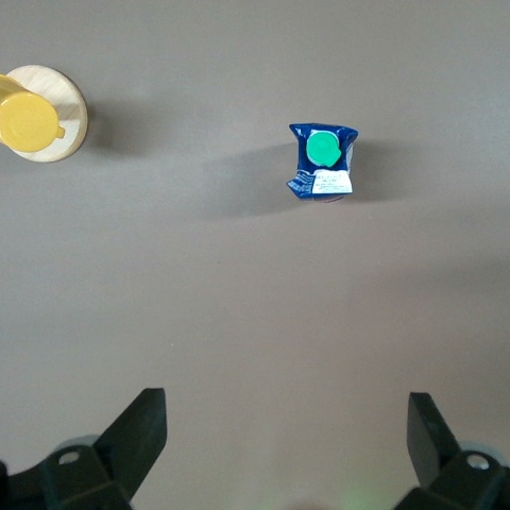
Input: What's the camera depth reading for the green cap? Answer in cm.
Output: 39.1 centimeters
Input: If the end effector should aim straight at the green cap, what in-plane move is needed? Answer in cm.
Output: right by 1.9 centimeters; up by 14.4 centimeters
